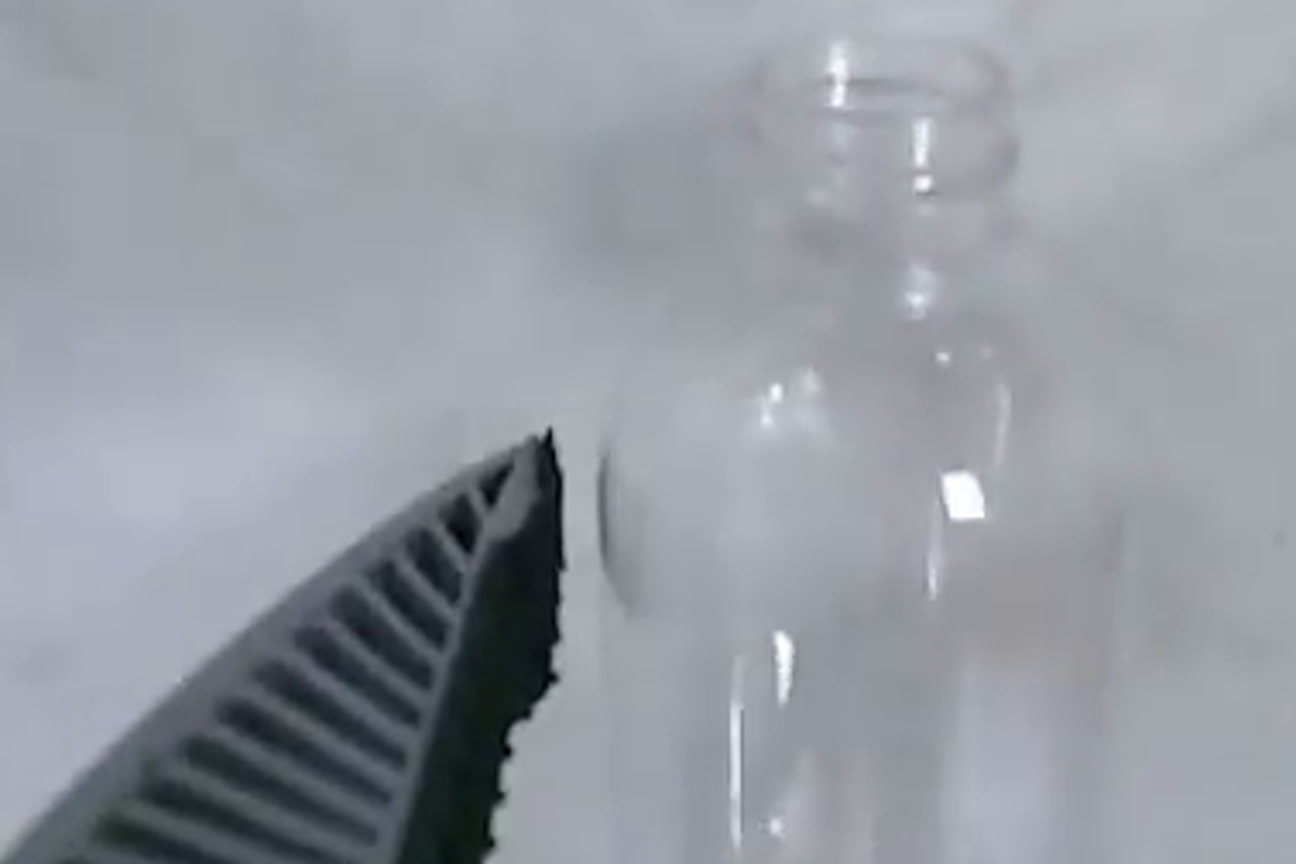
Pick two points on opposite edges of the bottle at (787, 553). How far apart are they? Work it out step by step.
Actual size ≈ 4.9 cm
Edge pixels: (601, 553), (1119, 553)
Size in pixels = 1119 − 601 = 518 px
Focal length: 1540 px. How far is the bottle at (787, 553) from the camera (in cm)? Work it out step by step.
Depth = focal length × actual size ÷ size in pixels = 1540 × 4.9 ÷ 518 = 14.6 cm
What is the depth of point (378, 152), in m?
0.134
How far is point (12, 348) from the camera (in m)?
0.139
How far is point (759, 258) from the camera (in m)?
0.137
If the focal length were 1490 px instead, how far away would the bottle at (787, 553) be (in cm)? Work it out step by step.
Depth = focal length × actual size ÷ size in pixels = 1490 × 4.9 ÷ 518 = 14.1 cm
